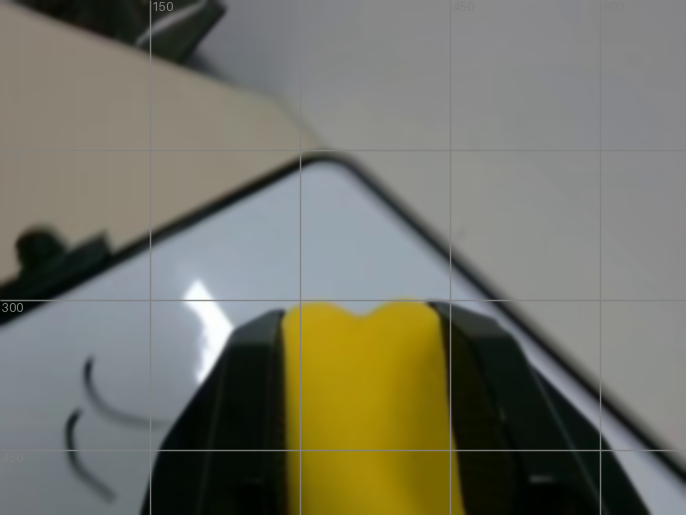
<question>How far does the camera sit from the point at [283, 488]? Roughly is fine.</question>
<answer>Approximately 3 inches.</answer>
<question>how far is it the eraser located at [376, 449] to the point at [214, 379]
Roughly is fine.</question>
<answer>Approximately 1 inch.</answer>
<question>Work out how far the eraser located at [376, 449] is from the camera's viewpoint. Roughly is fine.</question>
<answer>Approximately 3 inches.</answer>
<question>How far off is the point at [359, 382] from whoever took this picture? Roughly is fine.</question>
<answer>Approximately 4 inches.</answer>
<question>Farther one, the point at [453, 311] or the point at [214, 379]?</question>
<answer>The point at [453, 311].</answer>
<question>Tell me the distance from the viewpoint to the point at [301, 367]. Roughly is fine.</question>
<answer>Approximately 4 inches.</answer>
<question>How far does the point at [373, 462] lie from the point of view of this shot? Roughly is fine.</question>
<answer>Approximately 3 inches.</answer>
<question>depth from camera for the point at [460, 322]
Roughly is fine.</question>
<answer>Approximately 4 inches.</answer>
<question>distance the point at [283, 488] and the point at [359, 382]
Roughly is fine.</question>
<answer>Approximately 1 inch.</answer>
